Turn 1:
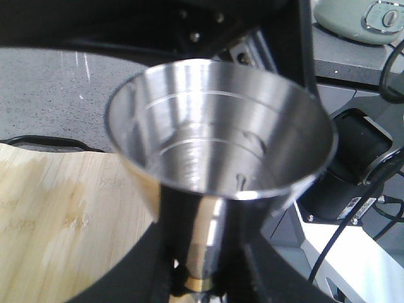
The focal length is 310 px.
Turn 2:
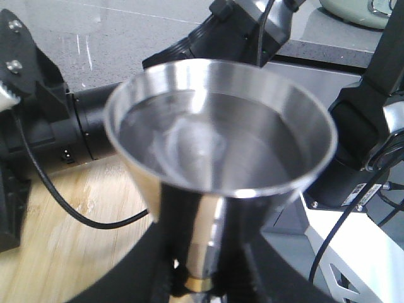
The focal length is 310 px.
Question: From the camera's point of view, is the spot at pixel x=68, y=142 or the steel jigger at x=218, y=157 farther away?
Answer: the spot at pixel x=68, y=142

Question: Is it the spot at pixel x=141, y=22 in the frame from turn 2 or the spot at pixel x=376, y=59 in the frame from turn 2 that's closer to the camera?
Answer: the spot at pixel x=376, y=59 in the frame from turn 2

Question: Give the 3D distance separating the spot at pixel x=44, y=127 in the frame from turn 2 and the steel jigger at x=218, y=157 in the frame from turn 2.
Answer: ~167 mm

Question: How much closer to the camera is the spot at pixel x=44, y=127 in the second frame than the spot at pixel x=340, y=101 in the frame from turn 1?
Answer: 587 mm

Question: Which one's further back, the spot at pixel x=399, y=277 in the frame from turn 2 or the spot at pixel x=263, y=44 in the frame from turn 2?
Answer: the spot at pixel x=399, y=277 in the frame from turn 2

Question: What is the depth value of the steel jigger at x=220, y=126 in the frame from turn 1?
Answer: ~104 mm

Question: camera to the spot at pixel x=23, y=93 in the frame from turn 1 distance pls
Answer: ~407 mm

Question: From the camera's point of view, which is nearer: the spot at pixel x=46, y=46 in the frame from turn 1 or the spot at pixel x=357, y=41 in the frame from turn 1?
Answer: the spot at pixel x=46, y=46 in the frame from turn 1

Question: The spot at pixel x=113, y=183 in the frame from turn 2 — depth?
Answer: ~283 mm

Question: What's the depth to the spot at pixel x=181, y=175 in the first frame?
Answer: ~114 mm

